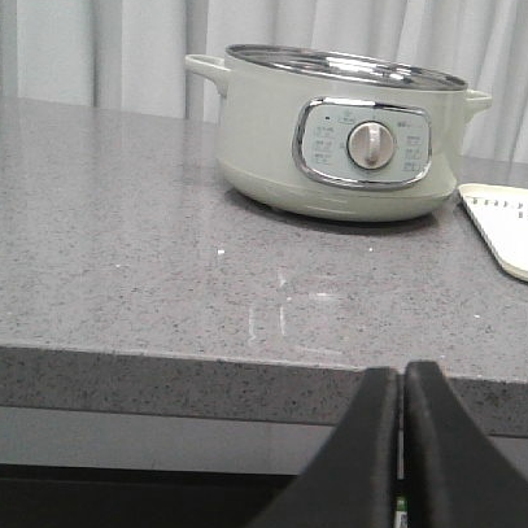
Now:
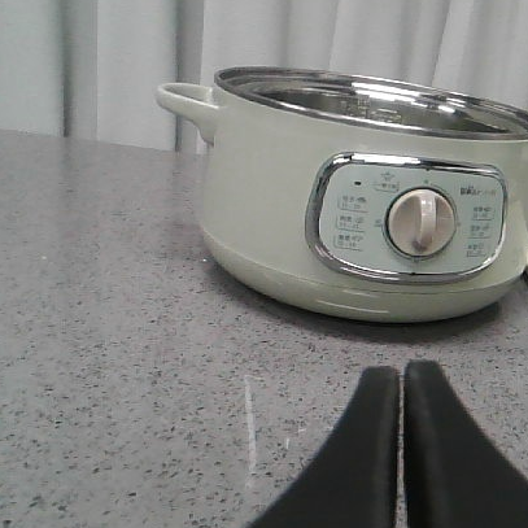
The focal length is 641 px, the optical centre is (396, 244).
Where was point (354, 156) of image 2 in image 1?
[325, 99]
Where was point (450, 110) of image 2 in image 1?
[399, 78]
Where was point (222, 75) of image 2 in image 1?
[231, 49]
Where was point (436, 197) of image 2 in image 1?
[380, 128]
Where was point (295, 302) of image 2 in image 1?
[286, 206]
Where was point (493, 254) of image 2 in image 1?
[423, 171]
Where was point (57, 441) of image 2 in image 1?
[140, 267]
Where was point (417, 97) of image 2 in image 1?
[374, 68]
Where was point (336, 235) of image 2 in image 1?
[313, 154]
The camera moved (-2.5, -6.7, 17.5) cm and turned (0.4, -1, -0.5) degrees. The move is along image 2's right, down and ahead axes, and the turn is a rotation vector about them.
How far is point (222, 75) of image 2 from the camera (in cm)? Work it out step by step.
Match in image 1: (231, 49)
Lens distortion: small
Corrected for the turn = (231, 49) rotated by (-0.4, 1, 0.5) degrees = (245, 53)
Shift in x = 245 - 222 = 23 px
Pixels from centre = 245 - 396 = -151 px
Depth = (focal length * move right - pixels from centre * move ahead) / shift = (641 * (-2.5) - (-151) * 17.5) / 23 = (-1602.5 - (-2642.5)) / 23 = 1040 / 23 = 45.2 cm
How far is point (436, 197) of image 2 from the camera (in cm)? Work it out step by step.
Match in image 1: (380, 128)
Lens distortion: small
Corrected for the turn = (380, 128) rotated by (-0.4, 1, 0.5) degrees = (392, 133)
Shift in y = 133 - 197 = -64 px
Pixels from centre = 133 - 244 = -111 px
Depth = (focal length * move down - pixels from centre * move ahead) / shift = (641 * (-6.7) - (-111) * 17.5) / (-64) = (-4294.7 - (-1942.5)) / (-64) = -2352.2 / (-64) = 36.8 cm
